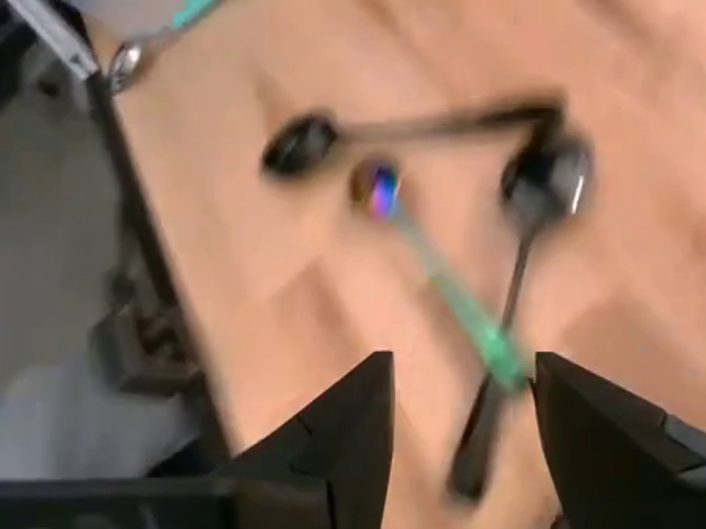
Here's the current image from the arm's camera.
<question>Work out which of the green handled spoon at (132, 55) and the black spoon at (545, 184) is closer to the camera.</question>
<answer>the black spoon</answer>
